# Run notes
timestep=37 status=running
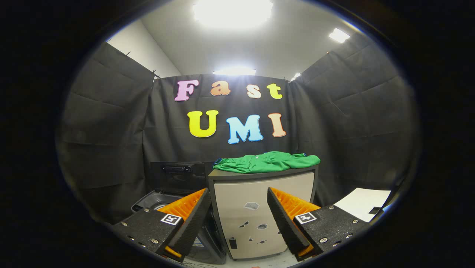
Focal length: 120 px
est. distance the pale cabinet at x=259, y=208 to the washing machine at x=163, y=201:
554 mm
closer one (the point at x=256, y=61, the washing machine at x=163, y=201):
the washing machine at x=163, y=201
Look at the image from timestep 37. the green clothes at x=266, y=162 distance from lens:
455 mm
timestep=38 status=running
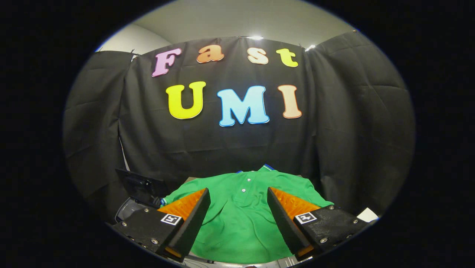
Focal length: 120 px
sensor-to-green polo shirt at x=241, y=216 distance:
186 mm
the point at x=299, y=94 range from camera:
823 mm
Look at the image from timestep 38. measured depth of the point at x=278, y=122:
846 mm
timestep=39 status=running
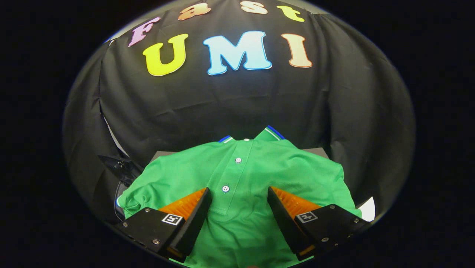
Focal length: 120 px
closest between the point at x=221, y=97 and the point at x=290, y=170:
the point at x=290, y=170
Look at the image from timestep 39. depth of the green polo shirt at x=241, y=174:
162 mm
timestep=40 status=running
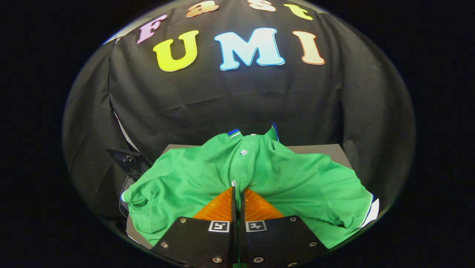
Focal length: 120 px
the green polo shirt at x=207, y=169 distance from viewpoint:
163 mm
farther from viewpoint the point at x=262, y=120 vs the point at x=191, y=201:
the point at x=262, y=120
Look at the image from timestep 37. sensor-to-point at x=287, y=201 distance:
109 mm
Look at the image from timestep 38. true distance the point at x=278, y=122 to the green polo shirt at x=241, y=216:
772 mm
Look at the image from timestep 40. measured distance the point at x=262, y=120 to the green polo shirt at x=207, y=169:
631 mm
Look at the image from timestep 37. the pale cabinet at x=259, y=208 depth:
375 mm
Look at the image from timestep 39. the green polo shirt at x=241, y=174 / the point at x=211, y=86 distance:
629 mm
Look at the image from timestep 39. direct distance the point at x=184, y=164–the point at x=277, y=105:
642 mm
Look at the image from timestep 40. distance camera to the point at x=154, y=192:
133 mm
